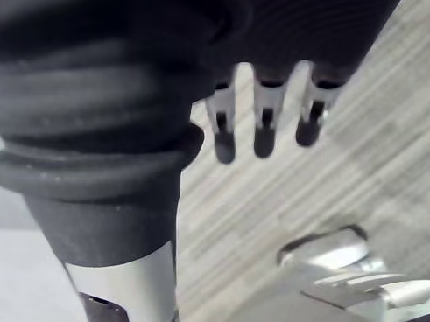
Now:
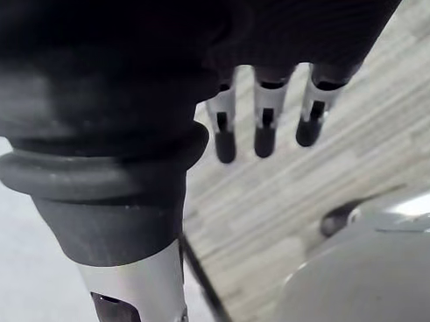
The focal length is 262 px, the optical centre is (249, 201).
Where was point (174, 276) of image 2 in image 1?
on the gripper
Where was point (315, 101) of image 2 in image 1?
on the gripper
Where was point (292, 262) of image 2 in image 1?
out of view
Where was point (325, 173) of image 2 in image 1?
[218, 252]
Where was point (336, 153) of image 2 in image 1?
[225, 233]
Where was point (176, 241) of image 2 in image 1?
on the gripper
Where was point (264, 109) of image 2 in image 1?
on the gripper
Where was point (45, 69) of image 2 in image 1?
on the gripper
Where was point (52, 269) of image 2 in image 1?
out of view
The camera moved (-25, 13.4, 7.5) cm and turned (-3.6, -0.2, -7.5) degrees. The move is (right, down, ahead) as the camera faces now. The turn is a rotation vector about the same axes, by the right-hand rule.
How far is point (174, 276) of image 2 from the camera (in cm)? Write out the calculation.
Same point in image 1: it moves with the camera, so can't triangulate
Estimated depth ≈ 7.0 cm
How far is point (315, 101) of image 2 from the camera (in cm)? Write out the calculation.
Same point in image 1: it moves with the camera, so can't triangulate
Estimated depth ≈ 13.5 cm
